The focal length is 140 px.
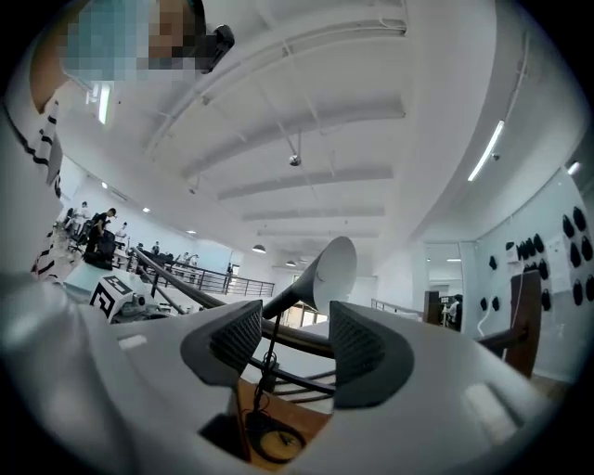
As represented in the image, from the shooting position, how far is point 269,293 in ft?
25.029

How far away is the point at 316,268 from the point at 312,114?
283.5 centimetres

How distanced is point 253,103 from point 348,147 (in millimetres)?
2066

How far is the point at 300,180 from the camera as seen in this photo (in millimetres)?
3918

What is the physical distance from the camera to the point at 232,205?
18.410 ft

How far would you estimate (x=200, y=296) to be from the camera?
0.875 m

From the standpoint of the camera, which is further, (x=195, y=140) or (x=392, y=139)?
(x=195, y=140)

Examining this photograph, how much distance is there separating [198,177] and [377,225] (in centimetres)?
650.8

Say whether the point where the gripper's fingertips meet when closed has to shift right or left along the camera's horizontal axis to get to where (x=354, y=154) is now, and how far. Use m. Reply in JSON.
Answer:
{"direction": "right", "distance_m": 1.337}

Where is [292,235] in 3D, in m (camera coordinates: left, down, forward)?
(0.061, 0.135, 6.444)

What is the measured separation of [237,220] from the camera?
20.783ft

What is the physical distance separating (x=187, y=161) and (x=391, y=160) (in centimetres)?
549.4

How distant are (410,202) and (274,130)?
118.96 inches

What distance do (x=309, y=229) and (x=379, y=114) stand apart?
15.841 feet

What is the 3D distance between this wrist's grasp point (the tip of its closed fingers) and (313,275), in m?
0.194

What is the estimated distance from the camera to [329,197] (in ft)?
14.008

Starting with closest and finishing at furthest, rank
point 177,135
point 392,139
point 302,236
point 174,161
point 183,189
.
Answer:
point 392,139 < point 177,135 < point 174,161 < point 183,189 < point 302,236

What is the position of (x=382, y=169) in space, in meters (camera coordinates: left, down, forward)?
(-2.150, -1.527, 2.922)

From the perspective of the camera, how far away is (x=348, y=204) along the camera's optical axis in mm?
4400

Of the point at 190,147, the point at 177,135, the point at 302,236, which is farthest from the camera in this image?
the point at 302,236

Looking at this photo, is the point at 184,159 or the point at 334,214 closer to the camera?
the point at 184,159

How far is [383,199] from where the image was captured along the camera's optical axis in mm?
3813

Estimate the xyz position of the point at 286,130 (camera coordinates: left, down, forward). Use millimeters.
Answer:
(155, -2039, 2458)

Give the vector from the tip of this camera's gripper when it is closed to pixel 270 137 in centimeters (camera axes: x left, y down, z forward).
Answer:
(49.7, -207.9, 256.4)

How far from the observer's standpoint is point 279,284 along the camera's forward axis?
308.13 inches

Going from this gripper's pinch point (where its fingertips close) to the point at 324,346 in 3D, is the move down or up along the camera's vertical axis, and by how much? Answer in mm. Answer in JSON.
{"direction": "down", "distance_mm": 432}

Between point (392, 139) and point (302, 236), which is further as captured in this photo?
point (302, 236)
